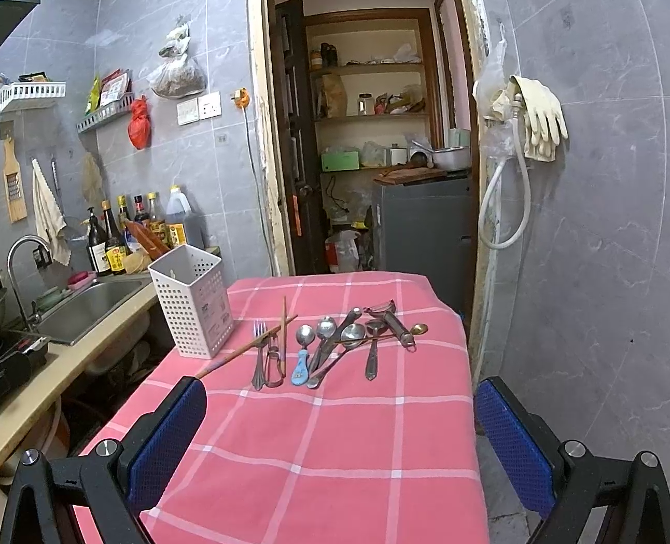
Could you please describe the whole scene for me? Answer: This is a kitchen with grey marbled walls, where a table covered with a cloth holds a group of spoons, a fork and other utensils next to a white perforated basket. On the left is a counter with a metal sink and several bottles, and an open doorway at the back leads to shelves and a grey appliance. Two gripper fingers with blue pads reach in from the bottom corners.
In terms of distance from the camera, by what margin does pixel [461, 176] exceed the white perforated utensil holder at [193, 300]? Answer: Estimated 872 mm.
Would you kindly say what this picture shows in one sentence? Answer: A robot gripper is facing a cloth-covered table with assorted metal utensils and a white basket on it, in a home with a sink to the left and a doorway behind.
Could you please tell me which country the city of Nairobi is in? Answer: Kenya
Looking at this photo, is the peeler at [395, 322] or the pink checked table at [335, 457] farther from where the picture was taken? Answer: The peeler, by depth.
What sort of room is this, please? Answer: A kitchen
